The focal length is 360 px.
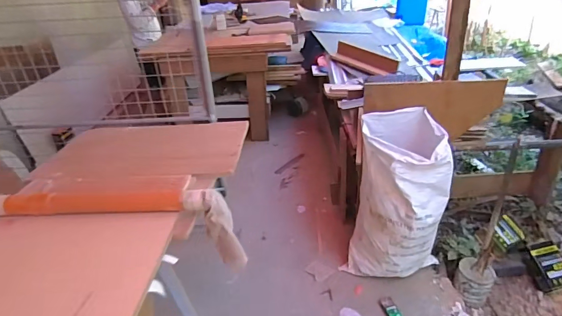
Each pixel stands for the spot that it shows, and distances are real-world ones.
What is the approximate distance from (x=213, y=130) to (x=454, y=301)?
1.478 meters

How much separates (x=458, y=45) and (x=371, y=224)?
884 mm

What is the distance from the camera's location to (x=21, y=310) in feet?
2.946

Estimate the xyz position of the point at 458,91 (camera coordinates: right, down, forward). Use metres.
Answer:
(0.803, -0.299, 1.605)

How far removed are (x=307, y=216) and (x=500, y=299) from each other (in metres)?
1.149

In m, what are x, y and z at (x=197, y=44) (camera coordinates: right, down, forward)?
(-0.353, -0.483, 1.509)

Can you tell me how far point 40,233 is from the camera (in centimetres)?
100.9

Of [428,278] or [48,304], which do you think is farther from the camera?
[428,278]

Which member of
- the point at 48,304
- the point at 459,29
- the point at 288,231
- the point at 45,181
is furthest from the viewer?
the point at 288,231

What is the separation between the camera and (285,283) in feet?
6.086

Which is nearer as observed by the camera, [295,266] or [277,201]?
[295,266]

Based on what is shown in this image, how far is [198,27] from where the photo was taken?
58.34 inches

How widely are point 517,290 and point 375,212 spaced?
95.9cm

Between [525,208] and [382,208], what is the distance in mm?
1262

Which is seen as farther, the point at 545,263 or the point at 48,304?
the point at 545,263

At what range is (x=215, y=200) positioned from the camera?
1.020 meters

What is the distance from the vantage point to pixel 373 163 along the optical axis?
1.637 metres

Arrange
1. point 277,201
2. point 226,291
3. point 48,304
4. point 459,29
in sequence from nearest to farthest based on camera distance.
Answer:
point 48,304 → point 459,29 → point 226,291 → point 277,201

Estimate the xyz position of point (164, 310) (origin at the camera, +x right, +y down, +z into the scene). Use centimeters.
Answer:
(-52.2, 68.4, 159.4)

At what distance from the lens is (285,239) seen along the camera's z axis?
215.6 centimetres

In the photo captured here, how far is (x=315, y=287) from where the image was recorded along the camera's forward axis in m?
1.837

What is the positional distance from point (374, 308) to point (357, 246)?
311mm

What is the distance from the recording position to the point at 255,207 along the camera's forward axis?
97.75 inches
